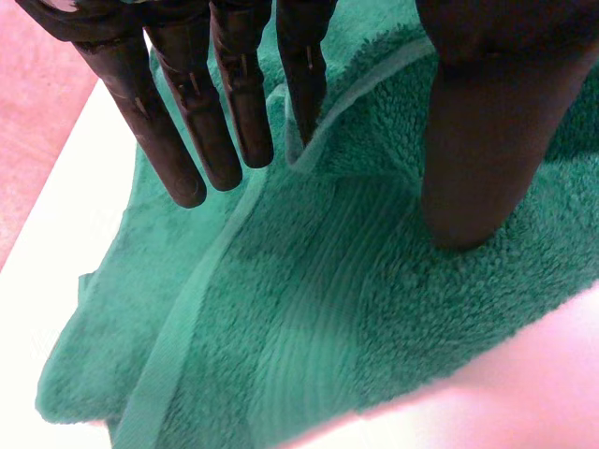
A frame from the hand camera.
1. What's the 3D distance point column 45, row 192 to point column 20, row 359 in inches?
11
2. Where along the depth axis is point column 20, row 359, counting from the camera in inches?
15
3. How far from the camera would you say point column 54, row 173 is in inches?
22
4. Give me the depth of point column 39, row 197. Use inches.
22
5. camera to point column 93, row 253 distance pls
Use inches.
16
